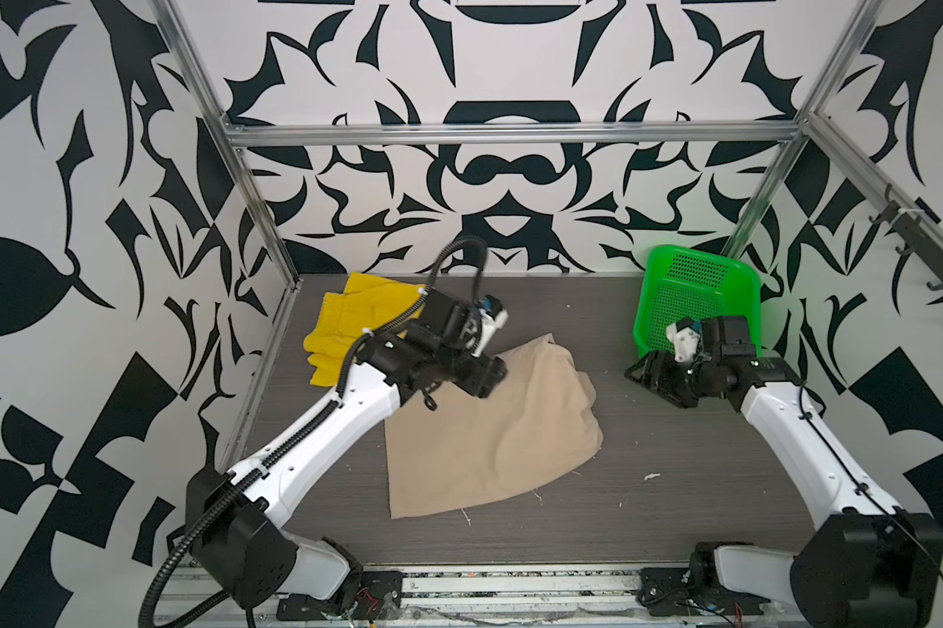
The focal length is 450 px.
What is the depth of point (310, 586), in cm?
58.6
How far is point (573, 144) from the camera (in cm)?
100.1
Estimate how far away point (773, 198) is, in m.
1.068
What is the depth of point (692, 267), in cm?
120.3
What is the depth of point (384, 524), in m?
0.845
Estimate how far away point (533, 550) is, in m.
0.806
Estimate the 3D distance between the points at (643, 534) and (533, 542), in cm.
20.1
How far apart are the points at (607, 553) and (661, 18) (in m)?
0.966
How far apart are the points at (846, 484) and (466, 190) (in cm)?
90.2
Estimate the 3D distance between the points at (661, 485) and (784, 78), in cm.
84.5
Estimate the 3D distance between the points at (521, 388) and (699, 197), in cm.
66.5
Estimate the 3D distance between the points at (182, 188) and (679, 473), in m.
1.108
